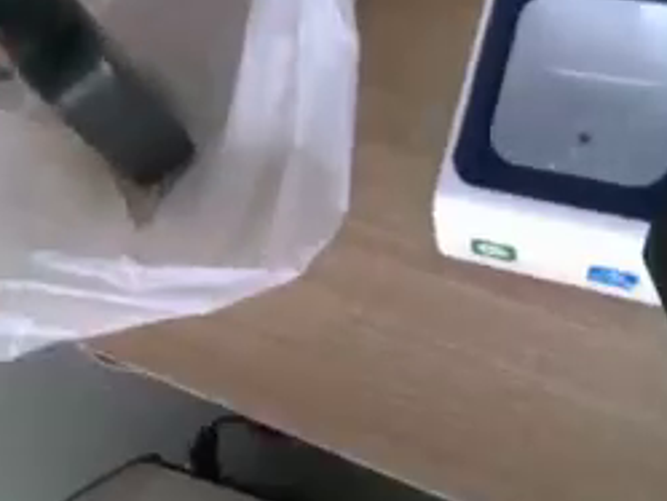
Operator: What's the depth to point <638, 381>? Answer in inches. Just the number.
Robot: 14.2
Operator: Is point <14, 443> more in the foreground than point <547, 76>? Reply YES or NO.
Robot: NO
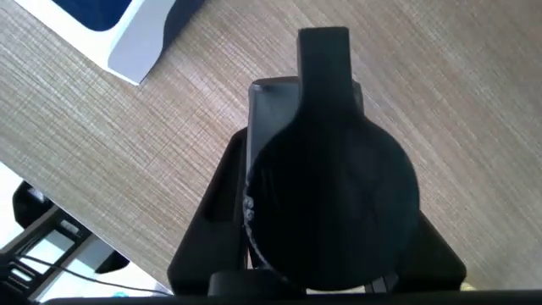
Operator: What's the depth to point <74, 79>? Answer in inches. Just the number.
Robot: 6.9
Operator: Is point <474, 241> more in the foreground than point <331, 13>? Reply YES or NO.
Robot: NO
